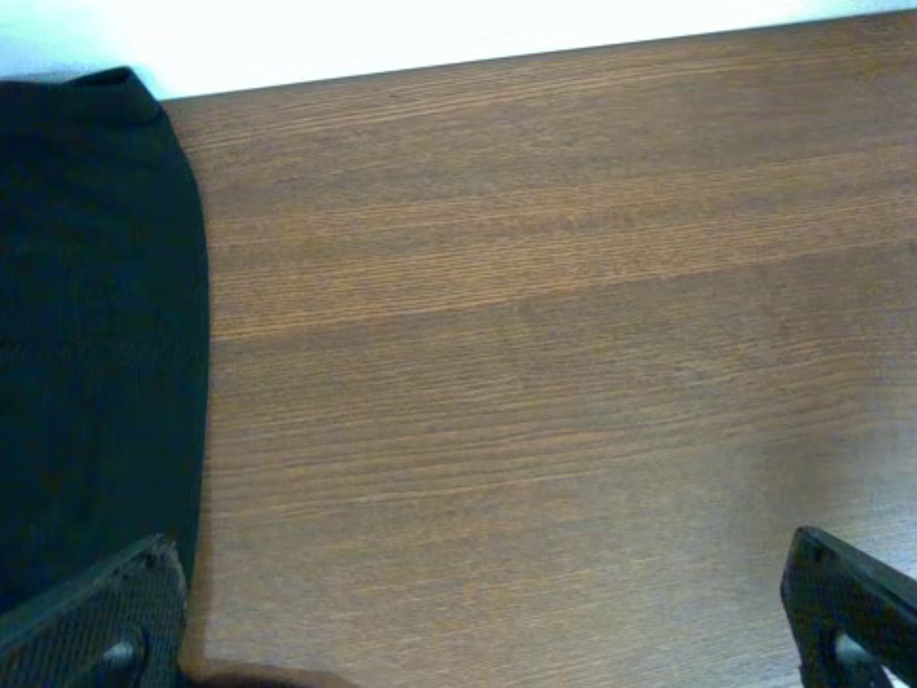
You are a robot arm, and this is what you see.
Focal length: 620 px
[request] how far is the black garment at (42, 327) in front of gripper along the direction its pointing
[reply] 239 mm
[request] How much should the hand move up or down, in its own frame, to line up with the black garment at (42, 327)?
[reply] 70 mm down
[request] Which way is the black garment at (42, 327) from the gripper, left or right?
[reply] Left
